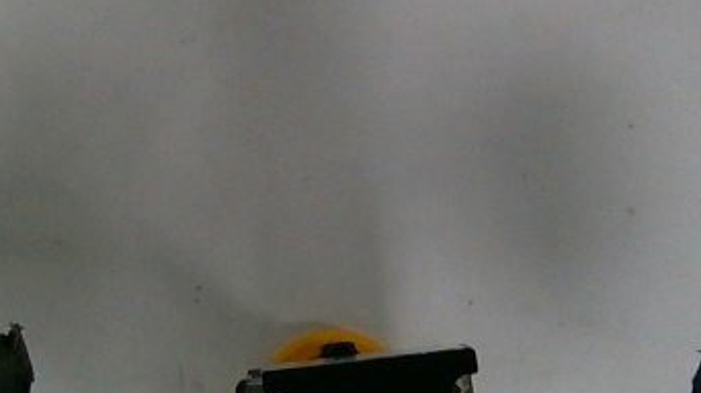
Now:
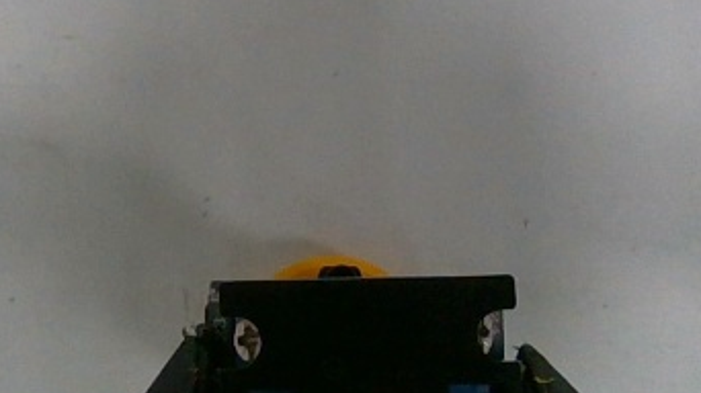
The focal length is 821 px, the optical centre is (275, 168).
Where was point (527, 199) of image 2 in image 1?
[472, 283]
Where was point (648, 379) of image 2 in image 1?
out of view
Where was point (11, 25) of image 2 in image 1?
[26, 137]
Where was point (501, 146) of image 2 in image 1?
[448, 238]
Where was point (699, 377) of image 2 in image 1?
out of view
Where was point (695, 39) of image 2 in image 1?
[607, 146]
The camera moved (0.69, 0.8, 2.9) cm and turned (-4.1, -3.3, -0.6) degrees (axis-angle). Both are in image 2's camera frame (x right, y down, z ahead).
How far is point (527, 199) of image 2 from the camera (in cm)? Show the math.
Match in image 1: (472, 283)
Lens distortion: small
Corrected for the turn = (472, 283) rotated by (4.1, 3.3, 0.6) degrees = (520, 227)
Disparity in y = 227 − 199 = 28 px
Pixels from centre = 227 − 168 = 59 px
Depth = (focal length × move down − pixels from centre × move ahead) / disparity = (821 × 0.8 − 59 × 2.9) / 28 = (656.8 − 171.1) / 28 = 485.7 / 28 = 17.3 cm
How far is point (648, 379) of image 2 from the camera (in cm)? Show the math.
Match in image 1: out of view, so can't triangulate
Estimated depth ≈ 16.5 cm
